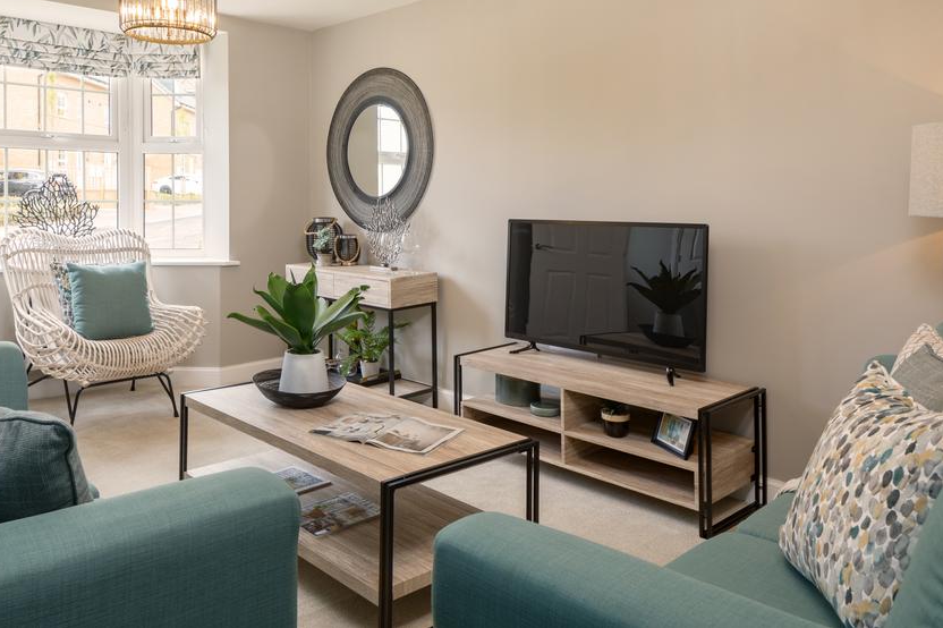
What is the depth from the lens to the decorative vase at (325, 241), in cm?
486.3
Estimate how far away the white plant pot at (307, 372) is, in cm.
263.3
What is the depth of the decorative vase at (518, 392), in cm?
353.3
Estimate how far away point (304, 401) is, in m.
2.653
